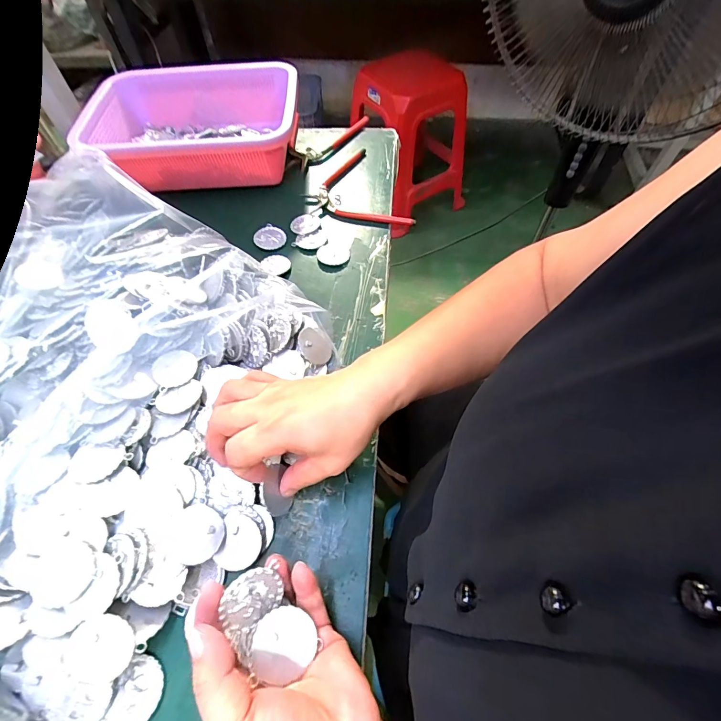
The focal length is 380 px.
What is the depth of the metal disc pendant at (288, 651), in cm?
22.3
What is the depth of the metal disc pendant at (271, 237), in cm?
46.5
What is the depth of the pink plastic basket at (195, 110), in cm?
51.3
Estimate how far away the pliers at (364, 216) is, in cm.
49.8
